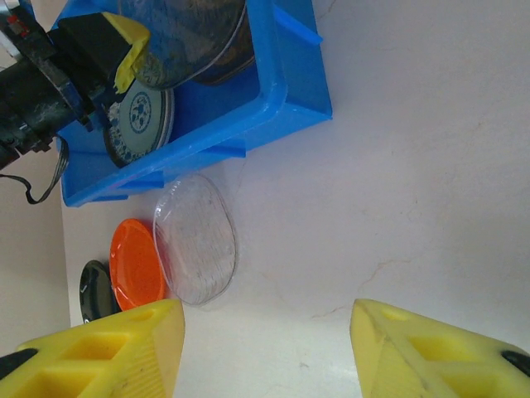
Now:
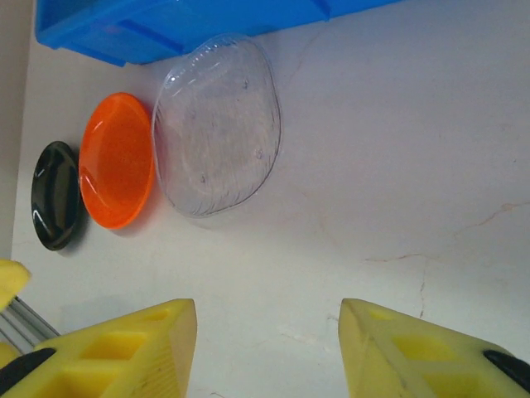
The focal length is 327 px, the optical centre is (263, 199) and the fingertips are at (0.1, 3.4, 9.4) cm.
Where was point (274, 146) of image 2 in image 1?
[237, 243]
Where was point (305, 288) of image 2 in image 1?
[282, 346]
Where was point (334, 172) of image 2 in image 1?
[278, 256]
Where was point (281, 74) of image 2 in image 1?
[230, 191]
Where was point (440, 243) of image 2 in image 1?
[352, 297]
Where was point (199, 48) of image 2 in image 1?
[173, 182]
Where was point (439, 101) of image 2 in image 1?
[325, 199]
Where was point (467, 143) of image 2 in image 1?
[347, 226]
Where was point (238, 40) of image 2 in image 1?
[194, 174]
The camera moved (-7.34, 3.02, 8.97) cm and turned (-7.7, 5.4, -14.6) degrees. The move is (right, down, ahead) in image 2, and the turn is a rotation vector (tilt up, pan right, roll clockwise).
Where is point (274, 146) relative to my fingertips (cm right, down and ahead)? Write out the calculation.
Match in image 1: (237, 243)
Lens distortion: small
With the camera's turn undone = (237, 243) rotated by (7.7, -5.4, 14.6) degrees = (201, 188)
Shift in x = 201 - 274 = -73 px
Pixels from centre = 201 - 263 = -62 px
Depth = (focal length * move right - pixels from centre * move ahead) / shift = (327 * (-7.34) - (-62) * 8.97) / (-73) = (-2400.18 - (-556.14)) / (-73) = -1844.04 / (-73) = 25.3 cm
Right of the camera = (x - centre x) * depth / focal length = (274 - 263) * 25.3 / 327 = 0.9 cm
Down from the camera = (y - centre y) * depth / focal length = (146 - 199) * 25.3 / 327 = -4.1 cm
Offset = (right, down, depth) - fingertips = (0.9, -4.1, 25.3) - (0.1, 3.4, 9.4) = (0.8, -7.5, 15.9) cm
Would the fingertips close on that exact spot? no
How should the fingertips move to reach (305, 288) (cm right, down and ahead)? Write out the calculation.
Match in image 1: (282, 346)
Lens distortion: small
With the camera's turn undone = (282, 346) rotated by (7.7, -5.4, 14.6) degrees = (221, 293)
Shift in x = 221 - 305 = -84 px
Pixels from centre = 221 - 263 = -42 px
Depth = (focal length * move right - pixels from centre * move ahead) / shift = (327 * (-7.34) - (-42) * 8.97) / (-84) = (-2400.18 - (-376.74)) / (-84) = -2023.44 / (-84) = 24.1 cm
Right of the camera = (x - centre x) * depth / focal length = (305 - 263) * 24.1 / 327 = 3.1 cm
Down from the camera = (y - centre y) * depth / focal length = (288 - 199) * 24.1 / 327 = 6.6 cm
Offset = (right, down, depth) - fingertips = (3.1, 6.6, 24.1) - (0.1, 3.4, 9.4) = (3.0, 3.2, 14.7) cm
Would the fingertips close on that exact spot? no
